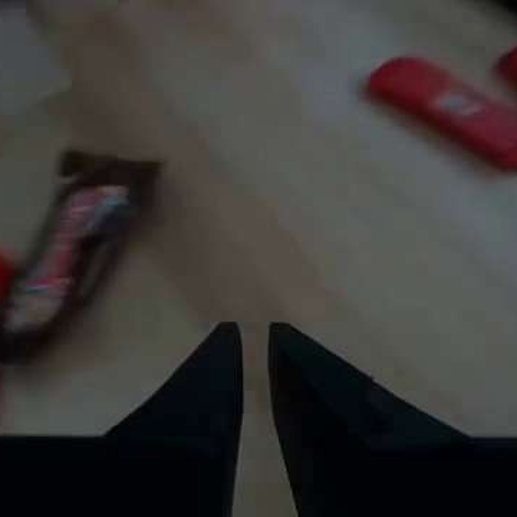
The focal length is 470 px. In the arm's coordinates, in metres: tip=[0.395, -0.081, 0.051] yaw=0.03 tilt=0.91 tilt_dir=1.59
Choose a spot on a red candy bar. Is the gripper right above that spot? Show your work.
Red candy bar: pixel (408, 81)
Where the gripper would land: (242, 407)
Offset right in the picture ≈ 0.089 m
Offset up in the picture ≈ 0.160 m
Picture right, in the arm's axes = (cos(yaw), sin(yaw)) = (cos(0.03), sin(0.03)) = (1.000, 0.030)
Picture up, in the arm's axes = (-sin(yaw), cos(yaw)) = (-0.030, 1.000)
Move = offset right * picture right + offset up * picture up = 0.089 * (1.000, 0.030) + 0.160 * (-0.030, 1.000) = (0.084, 0.163) m
Goal = tip + move = (0.395, -0.081) + (0.084, 0.163) = (0.479, 0.082) m
Distance to move = sqrt(0.084^2 + 0.163^2) = 0.183 m
Lined up (within 0.02 m)? 0.183 >= 0.02, so no
